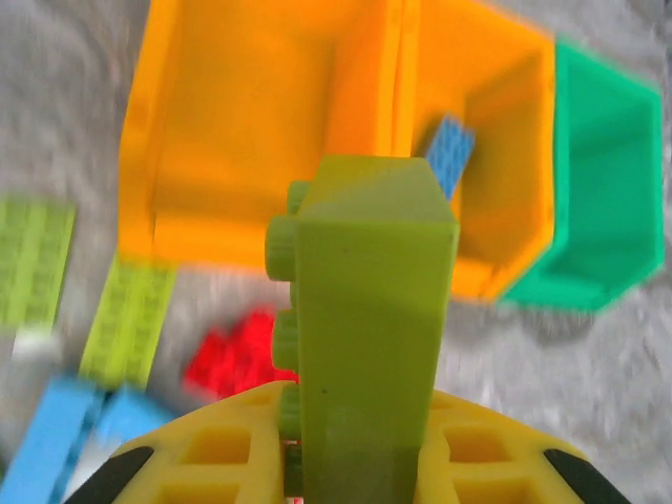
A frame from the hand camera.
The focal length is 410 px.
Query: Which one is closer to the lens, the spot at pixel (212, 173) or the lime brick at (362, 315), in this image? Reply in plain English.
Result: Of the spot at pixel (212, 173) and the lime brick at (362, 315), the one in front from the camera's view is the lime brick at (362, 315).
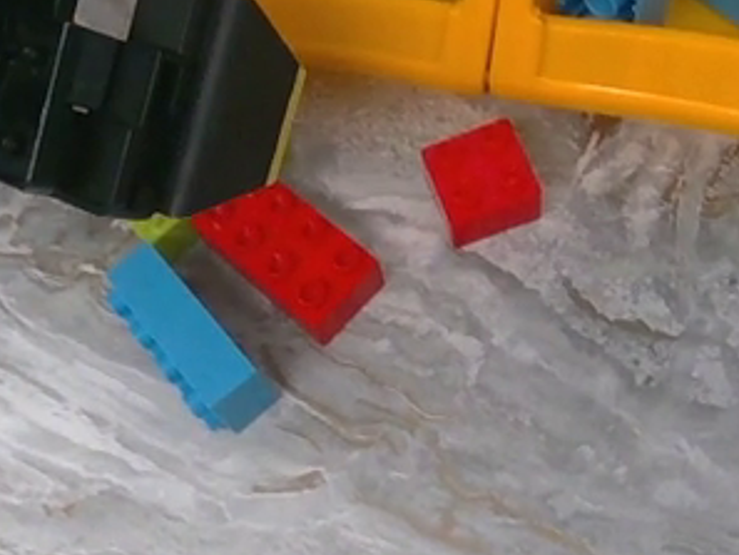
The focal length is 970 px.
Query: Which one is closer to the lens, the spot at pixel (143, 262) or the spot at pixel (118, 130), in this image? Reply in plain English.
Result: Of the spot at pixel (143, 262) and the spot at pixel (118, 130), the one in front from the camera's view is the spot at pixel (118, 130).
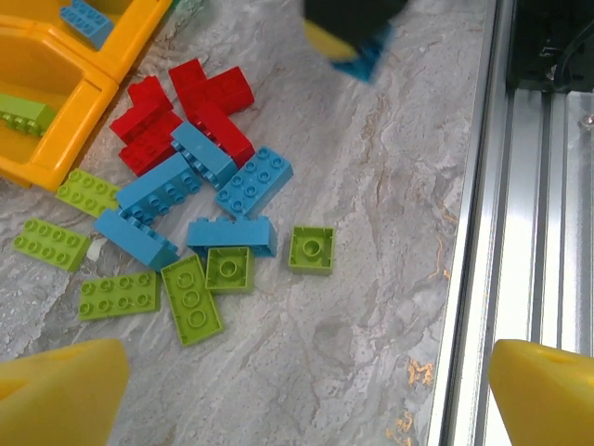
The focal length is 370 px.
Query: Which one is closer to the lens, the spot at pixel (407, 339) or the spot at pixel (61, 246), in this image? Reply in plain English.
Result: Of the spot at pixel (407, 339) and the spot at pixel (61, 246), the one in front from the camera's view is the spot at pixel (407, 339).
